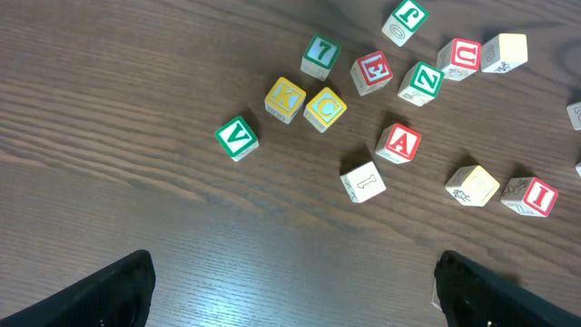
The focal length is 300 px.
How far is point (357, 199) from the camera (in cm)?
27.8
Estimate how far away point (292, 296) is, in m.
0.291
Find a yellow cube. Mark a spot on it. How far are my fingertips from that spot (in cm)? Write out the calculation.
Where the fingertips would meet: pixel (289, 268), depth: about 9.5 cm
Yellow cube: pixel (325, 108), depth: about 28.3 cm
Ahead = object depth - fingertip depth = 28.3 - 9.5 = 18.8 cm
Right of the fingertips: about 3.2 cm
Down from the fingertips: about -8.7 cm
Total distance = sqrt(ahead^2 + right^2 + down^2) = sqrt(18.8^2 + 3.2^2 + (-8.7)^2) = 21.0 cm
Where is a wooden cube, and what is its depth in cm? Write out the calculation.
Pixel: (473, 186)
Edge pixels: (458, 200), (486, 171)
Size in the image = sqrt((486 - 458)^2 + (200 - 171)^2) = 40 px
Actual size: about 3.8 cm
Depth = focal length * actual size / size in the image = 300 * 3.8 / 40 = 28.5 cm
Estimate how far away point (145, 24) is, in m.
0.312
